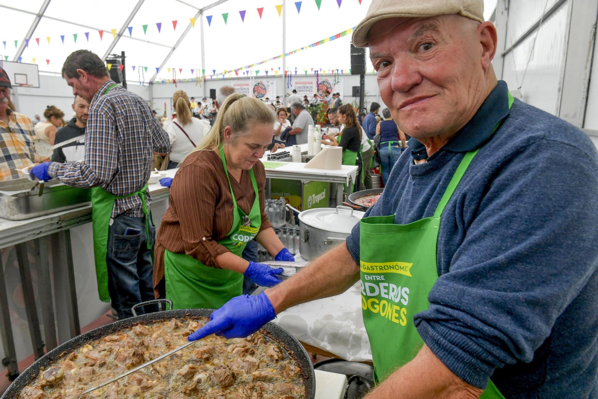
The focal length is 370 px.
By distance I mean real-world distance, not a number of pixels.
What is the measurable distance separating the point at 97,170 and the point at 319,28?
1425 cm

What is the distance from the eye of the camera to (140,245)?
3.03 meters

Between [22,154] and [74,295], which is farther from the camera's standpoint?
[22,154]

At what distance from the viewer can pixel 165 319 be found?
1.67 metres

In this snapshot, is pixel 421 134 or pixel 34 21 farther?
pixel 34 21

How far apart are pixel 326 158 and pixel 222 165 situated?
2.29 m

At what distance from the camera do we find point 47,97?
15.6 m

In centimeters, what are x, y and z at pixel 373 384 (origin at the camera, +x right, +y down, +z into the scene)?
(36, 89, 178)

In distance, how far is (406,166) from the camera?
1221mm

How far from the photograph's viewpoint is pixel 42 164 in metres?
2.62

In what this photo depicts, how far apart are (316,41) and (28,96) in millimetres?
11794

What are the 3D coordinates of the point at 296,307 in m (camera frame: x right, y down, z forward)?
(-0.01, 0.60, 2.08)

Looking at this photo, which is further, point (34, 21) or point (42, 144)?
point (34, 21)

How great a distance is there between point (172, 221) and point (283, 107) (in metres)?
8.15

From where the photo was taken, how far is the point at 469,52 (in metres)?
0.85

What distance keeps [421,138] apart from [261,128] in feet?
4.14

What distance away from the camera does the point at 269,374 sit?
1.39m

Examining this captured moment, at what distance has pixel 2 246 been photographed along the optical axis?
225 centimetres

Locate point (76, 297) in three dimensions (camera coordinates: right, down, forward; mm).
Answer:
(-1779, 781, 2955)

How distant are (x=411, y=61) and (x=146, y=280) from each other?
10.1 ft

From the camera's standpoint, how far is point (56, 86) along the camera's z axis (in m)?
16.1

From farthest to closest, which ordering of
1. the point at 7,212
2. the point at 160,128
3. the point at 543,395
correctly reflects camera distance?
the point at 160,128
the point at 7,212
the point at 543,395

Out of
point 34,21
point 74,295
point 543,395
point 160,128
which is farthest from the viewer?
point 34,21
